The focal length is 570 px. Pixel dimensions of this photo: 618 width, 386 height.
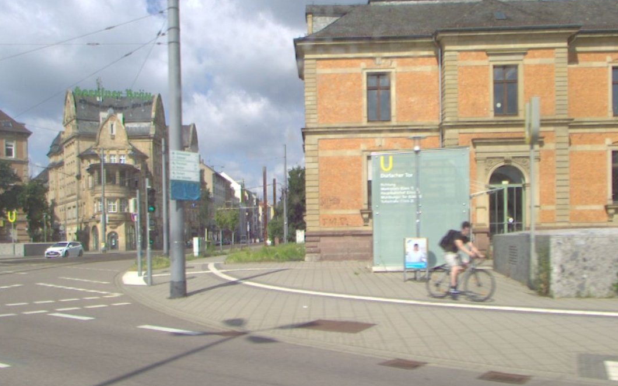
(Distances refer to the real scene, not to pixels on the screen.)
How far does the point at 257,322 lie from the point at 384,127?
20090 mm

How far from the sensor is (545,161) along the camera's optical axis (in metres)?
28.7

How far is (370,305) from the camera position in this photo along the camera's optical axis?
12303 mm

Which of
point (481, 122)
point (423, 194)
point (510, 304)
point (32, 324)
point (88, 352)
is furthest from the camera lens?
point (481, 122)

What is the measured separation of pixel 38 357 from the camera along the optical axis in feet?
24.5

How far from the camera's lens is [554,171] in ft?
93.8

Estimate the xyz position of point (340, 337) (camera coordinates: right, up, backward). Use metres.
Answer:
(0.51, -2.25, -9.09)

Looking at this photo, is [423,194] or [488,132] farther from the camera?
[488,132]

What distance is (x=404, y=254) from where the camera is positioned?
1686 centimetres

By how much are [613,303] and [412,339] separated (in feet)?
17.6

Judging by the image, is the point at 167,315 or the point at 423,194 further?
the point at 423,194

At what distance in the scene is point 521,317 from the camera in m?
10.3

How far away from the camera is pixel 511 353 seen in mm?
7705

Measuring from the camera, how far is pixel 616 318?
32.5 feet

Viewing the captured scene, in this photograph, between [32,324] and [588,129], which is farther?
[588,129]

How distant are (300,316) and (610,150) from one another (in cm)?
2427

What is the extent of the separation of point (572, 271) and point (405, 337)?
5.38m

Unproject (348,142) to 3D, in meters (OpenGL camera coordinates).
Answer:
(2.00, 2.44, -29.70)

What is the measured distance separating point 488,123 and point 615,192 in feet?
37.4

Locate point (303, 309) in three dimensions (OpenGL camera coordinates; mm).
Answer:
(-111, -2384, -11964)

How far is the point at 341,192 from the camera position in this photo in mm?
29534

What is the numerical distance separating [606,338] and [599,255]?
4.33m

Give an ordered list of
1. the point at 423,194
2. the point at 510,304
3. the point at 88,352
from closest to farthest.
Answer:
the point at 88,352
the point at 510,304
the point at 423,194
